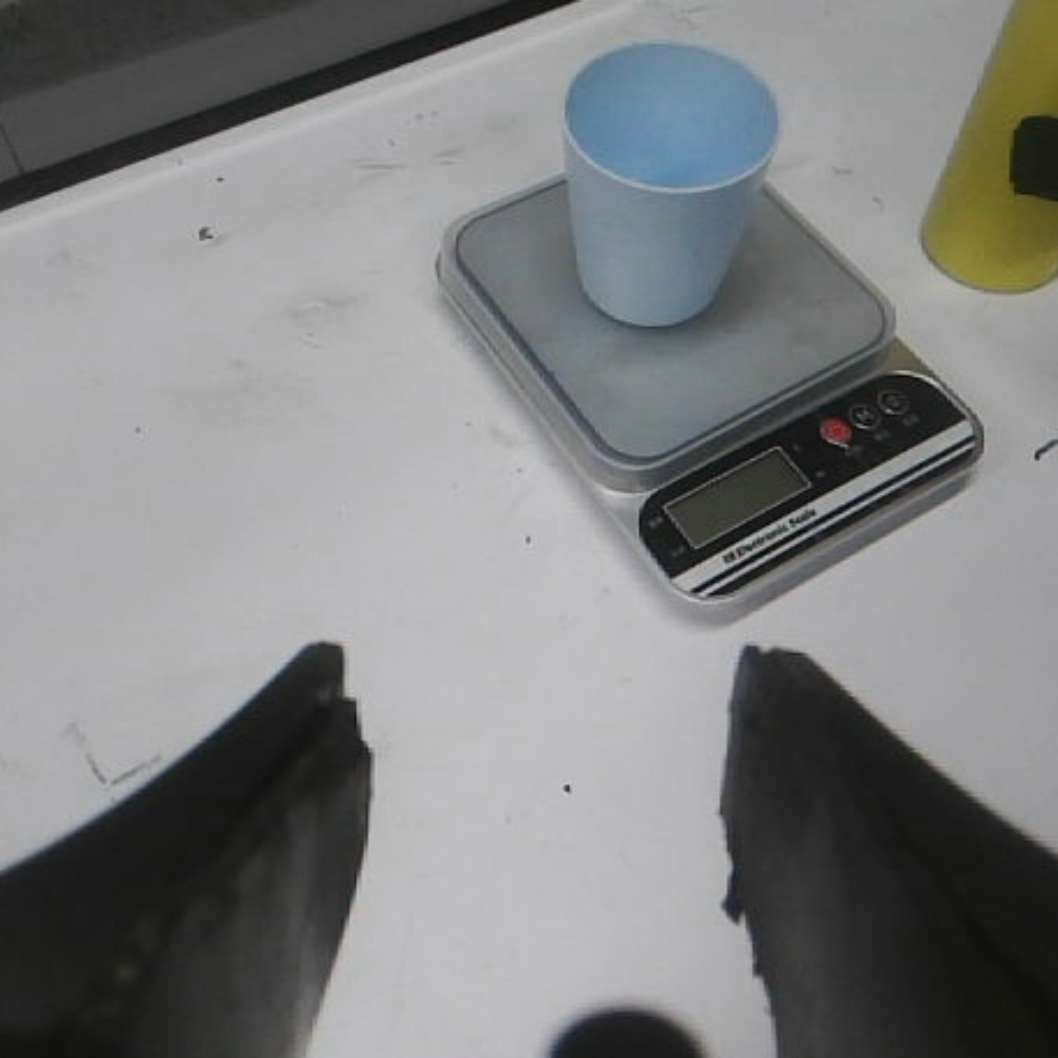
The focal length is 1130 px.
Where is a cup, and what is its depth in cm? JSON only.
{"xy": [667, 123], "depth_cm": 42.3}
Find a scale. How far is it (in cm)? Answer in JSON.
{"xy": [760, 436], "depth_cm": 43.4}
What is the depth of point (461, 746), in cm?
38.4
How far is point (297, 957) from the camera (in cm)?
9.7
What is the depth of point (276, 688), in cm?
10.8
